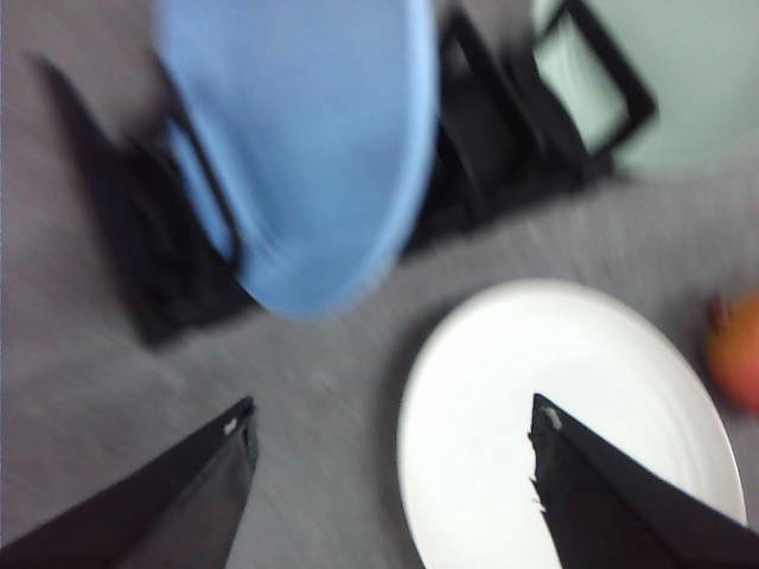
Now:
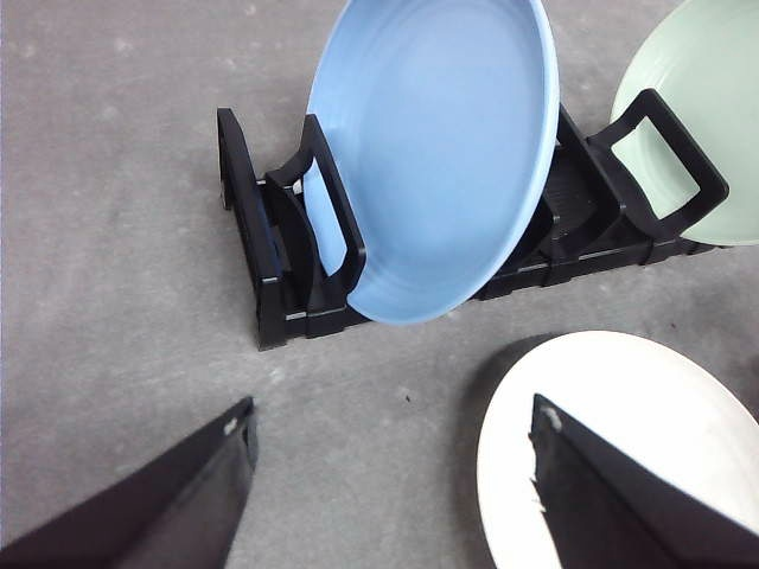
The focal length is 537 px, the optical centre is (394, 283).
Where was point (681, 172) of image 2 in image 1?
[610, 85]
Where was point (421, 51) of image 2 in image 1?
out of view
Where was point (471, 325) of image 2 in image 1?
[388, 290]
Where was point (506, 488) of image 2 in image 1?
[434, 469]
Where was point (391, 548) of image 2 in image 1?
[315, 550]
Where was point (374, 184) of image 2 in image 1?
[257, 141]
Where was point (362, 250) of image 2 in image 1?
[240, 236]
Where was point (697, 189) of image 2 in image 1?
[627, 110]
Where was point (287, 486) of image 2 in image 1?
hidden
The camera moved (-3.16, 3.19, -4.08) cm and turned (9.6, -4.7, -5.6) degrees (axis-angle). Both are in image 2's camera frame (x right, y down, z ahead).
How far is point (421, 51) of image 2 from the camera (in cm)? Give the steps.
Match in image 1: out of view, so can't triangulate
Estimated depth ≈ 31.2 cm
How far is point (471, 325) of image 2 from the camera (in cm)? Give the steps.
Match in image 1: (388, 290)
Lens distortion: small
Without the rotation = (388, 290) rotated by (-9.6, 4.7, 5.6) degrees = (427, 383)
Shift in y = 383 - 325 = 58 px
Pixels from centre = 383 - 283 = 100 px
Depth = (focal length × move down - pixels from centre × move ahead) / shift = (537 × 3.19 - 100 × (-4.08)) / 58 = (1713.03 - (-408)) / 58 = 2121.03 / 58 = 36.6 cm
